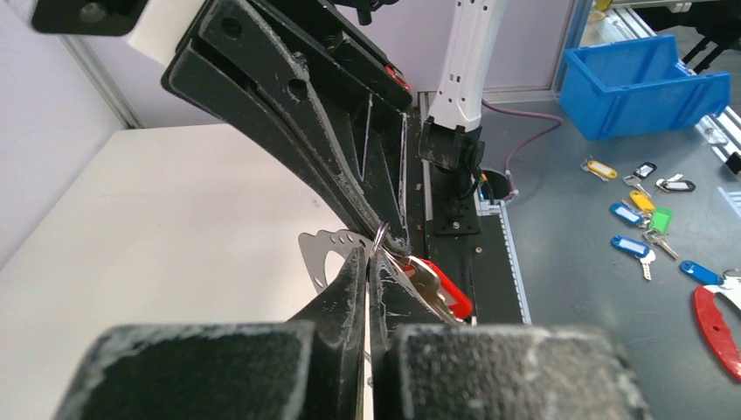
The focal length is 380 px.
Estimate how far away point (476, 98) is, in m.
0.502
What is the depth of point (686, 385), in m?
0.418
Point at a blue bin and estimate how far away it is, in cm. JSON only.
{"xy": [631, 92], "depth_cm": 60.7}
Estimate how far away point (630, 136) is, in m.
0.691
